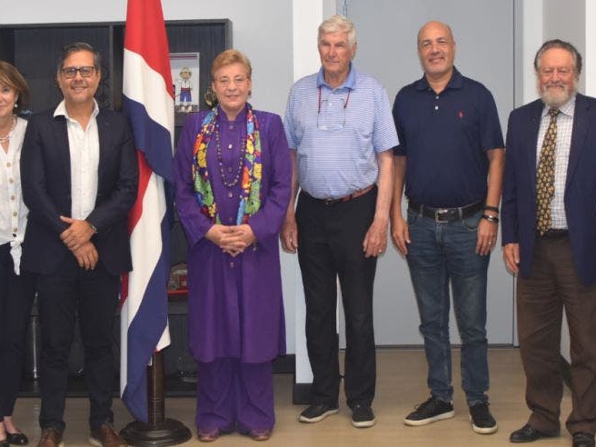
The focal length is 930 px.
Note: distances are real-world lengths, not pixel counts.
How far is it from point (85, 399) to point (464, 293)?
2.08 meters

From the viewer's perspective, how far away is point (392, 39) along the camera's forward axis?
19.4 feet

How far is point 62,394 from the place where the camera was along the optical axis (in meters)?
3.95

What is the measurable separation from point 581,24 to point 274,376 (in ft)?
8.47

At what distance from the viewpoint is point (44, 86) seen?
5.35m

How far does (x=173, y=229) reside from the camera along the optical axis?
547cm

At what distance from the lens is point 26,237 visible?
3.87m

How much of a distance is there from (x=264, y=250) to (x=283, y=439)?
847 millimetres

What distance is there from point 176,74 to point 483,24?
200cm

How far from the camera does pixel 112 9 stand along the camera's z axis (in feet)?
18.3

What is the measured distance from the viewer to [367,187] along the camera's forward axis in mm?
4249

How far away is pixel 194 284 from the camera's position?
13.5 ft

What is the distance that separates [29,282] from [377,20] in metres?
2.96

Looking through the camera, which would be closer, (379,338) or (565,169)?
(565,169)

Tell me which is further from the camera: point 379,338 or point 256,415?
point 379,338

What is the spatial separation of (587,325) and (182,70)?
2643mm

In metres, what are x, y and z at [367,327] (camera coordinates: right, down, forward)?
(0.32, 0.48, 4.31)

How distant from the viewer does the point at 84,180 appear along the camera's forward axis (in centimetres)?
386

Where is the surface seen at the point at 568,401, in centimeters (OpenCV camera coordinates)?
(135, 89, 474)

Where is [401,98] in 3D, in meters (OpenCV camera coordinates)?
(0.48, -0.58, 4.36)

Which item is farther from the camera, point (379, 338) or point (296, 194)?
point (379, 338)
